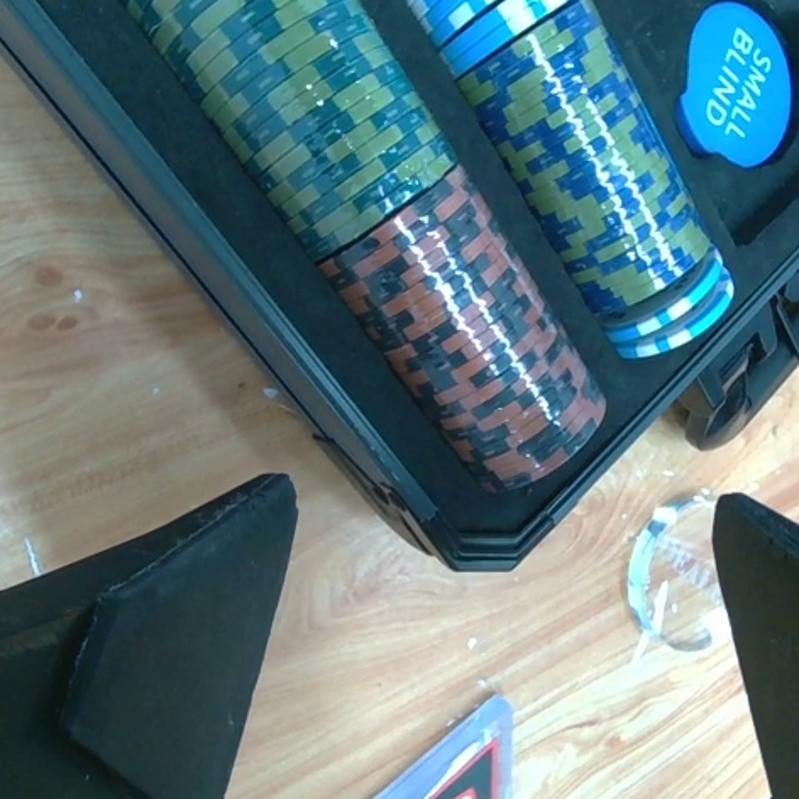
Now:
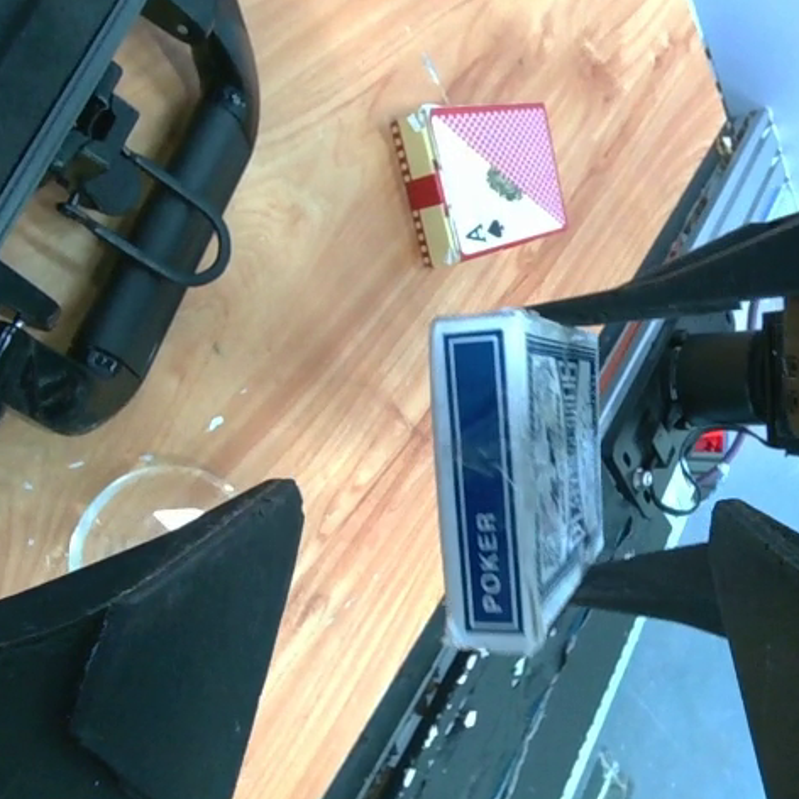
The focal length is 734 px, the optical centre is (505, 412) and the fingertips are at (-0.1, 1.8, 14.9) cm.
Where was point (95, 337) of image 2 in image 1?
[744, 382]
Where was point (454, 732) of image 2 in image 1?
out of view
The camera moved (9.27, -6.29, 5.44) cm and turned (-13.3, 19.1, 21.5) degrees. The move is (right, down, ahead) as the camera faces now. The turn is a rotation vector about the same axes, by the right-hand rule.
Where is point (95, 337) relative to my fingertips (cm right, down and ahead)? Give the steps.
Same point in image 1: (744, 382)
Lens distortion: small
Without the rotation = (744, 382) rotated by (13.3, -19.1, -21.5) degrees = (441, 173)
Disparity in x = 441 - 95 = 346 px
Pixels from centre = 441 - 505 = -64 px
Depth = (focal length * move right - pixels from centre * move ahead) / disparity = (734 * 9.27 - (-64) * 5.44) / 346 = (6804.18 - (-348.16)) / 346 = 7152.34 / 346 = 20.7 cm
Right of the camera = (x - centre x) * depth / focal length = (95 - 505) * 20.7 / 734 = -11.6 cm
Down from the camera = (y - centre y) * depth / focal length = (337 - 412) * 20.7 / 734 = -2.1 cm
From the fingertips = (right, down, depth) - fingertips = (-11.6, -2.1, 20.7) - (-0.1, 1.8, 14.9) = (-11.5, -3.9, 5.8) cm
Would closing now pinch that exact spot? no
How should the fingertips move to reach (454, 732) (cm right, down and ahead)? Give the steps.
Same point in image 1: out of view, so can't triangulate
Depth by eye ≈ 34.6 cm
Right of the camera = (x - centre x) * depth / focal length = (454 - 505) * 34.6 / 734 = -2.4 cm
Down from the camera = (y - centre y) * depth / focal length = (732 - 412) * 34.6 / 734 = 15.1 cm
From the fingertips = (right, down, depth) - fingertips = (-2.4, 15.1, 34.6) - (-0.1, 1.8, 14.9) = (-2.3, 13.3, 19.7) cm
Would closing now pinch that exact spot? no
